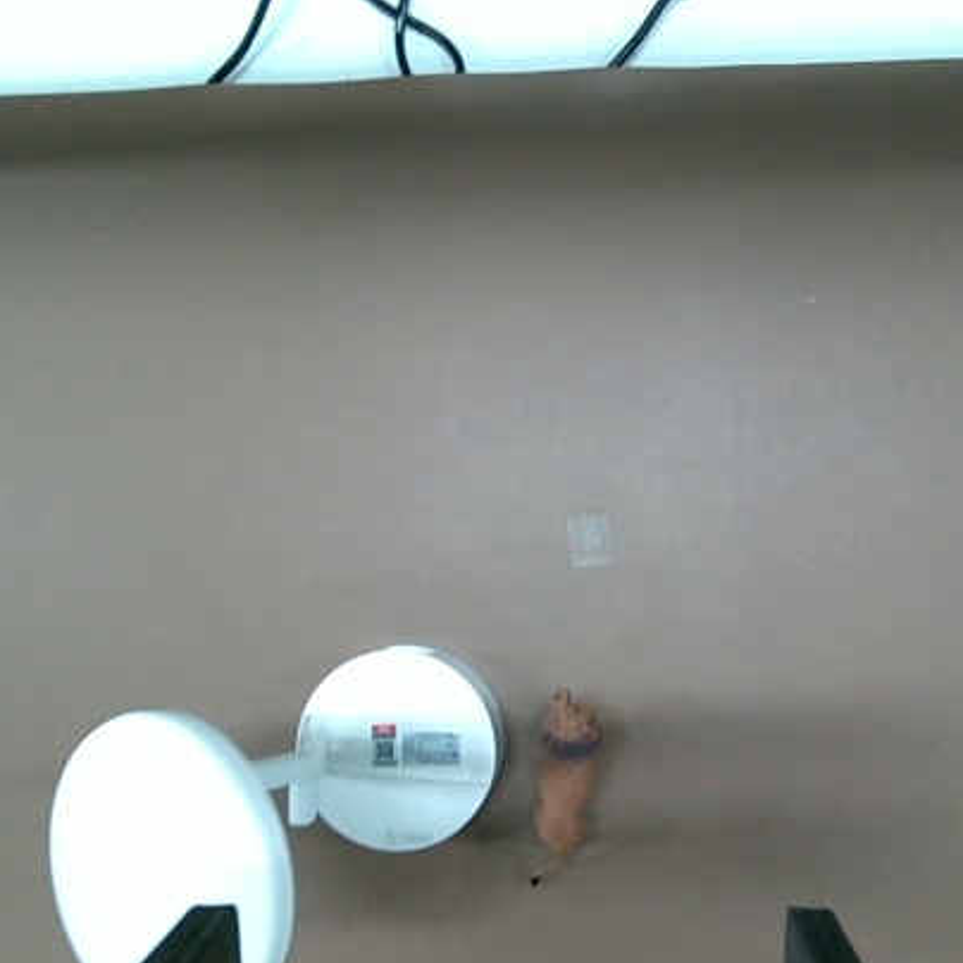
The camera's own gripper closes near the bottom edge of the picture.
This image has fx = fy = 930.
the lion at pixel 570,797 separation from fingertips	35 cm
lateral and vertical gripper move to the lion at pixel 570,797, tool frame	1 cm right and 9 cm down
